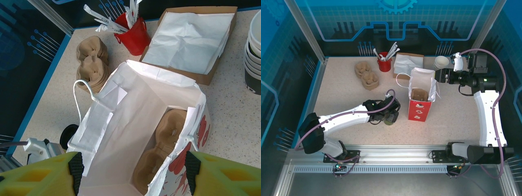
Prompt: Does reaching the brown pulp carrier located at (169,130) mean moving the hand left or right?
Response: right

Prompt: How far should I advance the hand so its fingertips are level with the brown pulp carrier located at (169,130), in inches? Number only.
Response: 10.3

